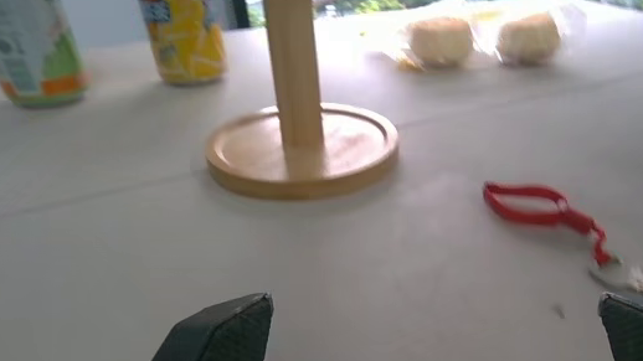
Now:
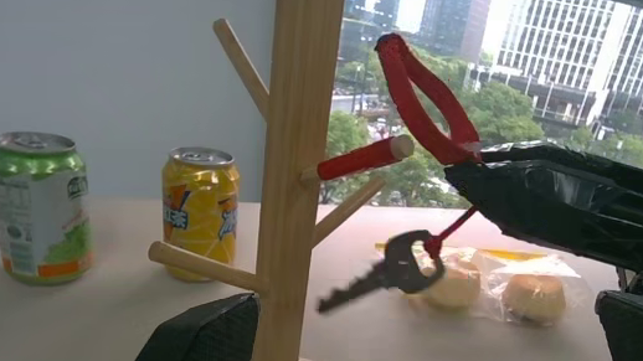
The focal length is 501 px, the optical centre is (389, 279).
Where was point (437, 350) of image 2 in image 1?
[443, 93]
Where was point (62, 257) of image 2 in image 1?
[59, 71]
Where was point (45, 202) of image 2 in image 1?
[21, 6]
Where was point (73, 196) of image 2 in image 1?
out of view
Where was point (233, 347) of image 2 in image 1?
on the gripper
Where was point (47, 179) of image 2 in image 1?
out of view
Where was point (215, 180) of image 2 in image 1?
out of view
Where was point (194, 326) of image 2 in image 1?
on the gripper
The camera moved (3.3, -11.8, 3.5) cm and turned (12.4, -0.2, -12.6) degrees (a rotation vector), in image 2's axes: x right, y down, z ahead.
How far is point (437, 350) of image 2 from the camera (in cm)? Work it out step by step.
Same point in image 1: (443, 93)
Lens distortion: small
Without the rotation = (443, 93) rotated by (-12.4, 0.2, 12.6) degrees = (468, 223)
Shift in y = 223 − 350 = -127 px
Pixels from centre = 223 − 279 = -56 px
Depth = (focal length × move down − pixels from centre × move ahead) / shift = (501 × (-11.8) − (-56) × 3.5) / (-127) = (-5911.8 − (-196)) / (-127) = -5715.8 / (-127) = 45.0 cm
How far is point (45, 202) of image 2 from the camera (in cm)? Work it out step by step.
Same point in image 1: (21, 6)
Lens distortion: small
Without the rotation = (21, 6) rotated by (-12.4, 0.2, 12.6) degrees = (110, 70)
Shift in y = 70 − 202 = -132 px
Pixels from centre = 70 − 279 = -209 px
Depth = (focal length × move down − pixels from centre × move ahead) / shift = (501 × (-11.8) − (-209) × 3.5) / (-132) = (-5911.8 − (-731.5)) / (-132) = -5180.3 / (-132) = 39.2 cm
